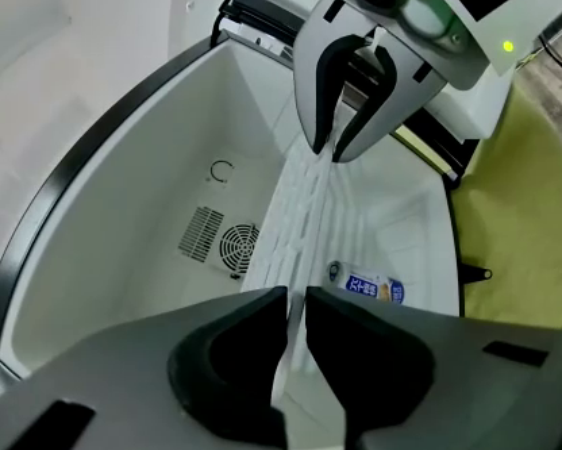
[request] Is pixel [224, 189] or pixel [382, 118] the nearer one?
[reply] Pixel [382, 118]
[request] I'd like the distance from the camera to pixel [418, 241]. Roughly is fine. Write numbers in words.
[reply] Three hundred ten millimetres
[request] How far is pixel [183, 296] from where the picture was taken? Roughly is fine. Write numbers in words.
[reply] Two hundred ninety-four millimetres
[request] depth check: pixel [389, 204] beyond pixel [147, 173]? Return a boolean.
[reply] True
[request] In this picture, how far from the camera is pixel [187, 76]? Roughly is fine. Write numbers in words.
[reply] One hundred sixty-one millimetres
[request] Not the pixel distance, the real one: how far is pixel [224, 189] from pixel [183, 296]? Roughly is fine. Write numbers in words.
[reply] One hundred ninety-one millimetres
